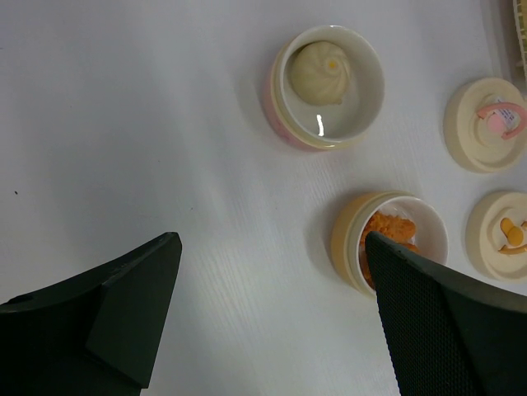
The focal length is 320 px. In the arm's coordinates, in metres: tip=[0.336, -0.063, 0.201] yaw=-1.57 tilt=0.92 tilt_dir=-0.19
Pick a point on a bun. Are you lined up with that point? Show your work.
Bun: at (317, 70)
Spot straight below the gripper: (227, 222)
Offset right in the image ≈ 0.076 m
Offset up in the image ≈ 0.142 m
Image right, in the arm's axes = (cos(yaw), sin(yaw)) = (cos(-1.57), sin(-1.57)) = (0.001, -1.000)
Image up, in the arm's axes = (-sin(yaw), cos(yaw)) = (1.000, 0.001)
Move = offset right · image right + offset up · image up = 0.076 · (0.001, -1.000) + 0.142 · (1.000, 0.001) = (0.142, -0.076) m
Goal = tip + move = (0.336, -0.063) + (0.142, -0.076) = (0.478, -0.139) m
Length of the move = √(0.142² + (-0.076)²) = 0.161 m
Lined up (within 0.02 m)? 0.161 ≥ 0.02, so no
